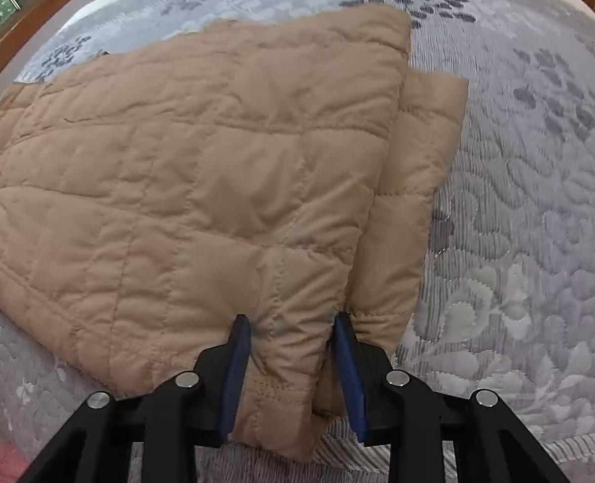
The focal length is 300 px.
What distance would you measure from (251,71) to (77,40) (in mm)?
575

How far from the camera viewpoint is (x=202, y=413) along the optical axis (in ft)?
0.212

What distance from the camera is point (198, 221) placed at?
11.7cm

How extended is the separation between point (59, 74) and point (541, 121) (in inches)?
16.44

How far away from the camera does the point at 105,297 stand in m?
0.116

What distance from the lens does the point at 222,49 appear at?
145 millimetres

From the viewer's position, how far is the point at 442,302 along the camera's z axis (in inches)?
5.16

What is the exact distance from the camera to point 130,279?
11.6 centimetres

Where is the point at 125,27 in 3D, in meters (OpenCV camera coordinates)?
(-0.257, -0.325, 0.317)

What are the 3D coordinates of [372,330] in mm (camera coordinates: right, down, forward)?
(28, 33, 107)

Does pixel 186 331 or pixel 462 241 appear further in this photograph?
pixel 462 241

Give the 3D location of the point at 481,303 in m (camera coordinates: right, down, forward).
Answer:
(0.090, 0.030, 0.127)

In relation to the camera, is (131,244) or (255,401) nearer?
(255,401)

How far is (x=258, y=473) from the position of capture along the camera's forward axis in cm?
11.5

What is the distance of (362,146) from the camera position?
4.17 inches

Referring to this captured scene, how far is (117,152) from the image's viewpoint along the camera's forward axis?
134 millimetres

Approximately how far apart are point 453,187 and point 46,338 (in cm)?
24.3

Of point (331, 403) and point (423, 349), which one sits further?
point (423, 349)

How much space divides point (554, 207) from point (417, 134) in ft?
0.360

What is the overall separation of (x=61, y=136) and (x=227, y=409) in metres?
0.198

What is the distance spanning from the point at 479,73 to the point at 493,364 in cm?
20.6
